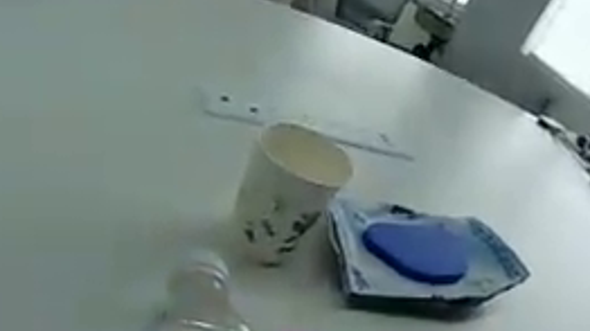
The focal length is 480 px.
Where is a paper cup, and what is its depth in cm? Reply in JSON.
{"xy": [269, 197], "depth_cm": 29.4}
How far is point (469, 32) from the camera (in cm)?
301.8
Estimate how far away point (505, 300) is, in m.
0.446
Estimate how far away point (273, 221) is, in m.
0.303
